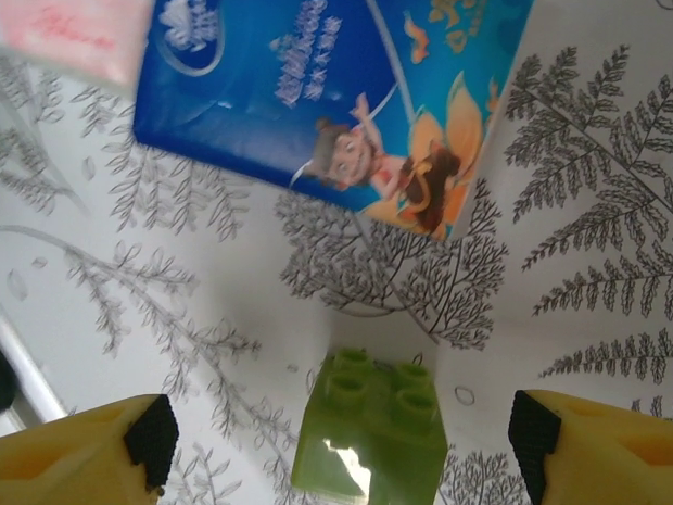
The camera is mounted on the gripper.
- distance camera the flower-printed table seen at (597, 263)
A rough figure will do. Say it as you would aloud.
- One hundred eight millimetres.
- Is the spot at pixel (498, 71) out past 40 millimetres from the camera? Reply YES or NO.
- YES.
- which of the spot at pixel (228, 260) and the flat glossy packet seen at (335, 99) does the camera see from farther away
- The spot at pixel (228, 260).
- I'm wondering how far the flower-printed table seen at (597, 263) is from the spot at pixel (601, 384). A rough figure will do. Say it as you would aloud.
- Thirty-three millimetres.
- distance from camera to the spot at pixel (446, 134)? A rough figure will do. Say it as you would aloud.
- Eighty-two millimetres.
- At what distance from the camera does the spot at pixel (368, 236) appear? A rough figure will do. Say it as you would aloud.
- One hundred fourteen millimetres.
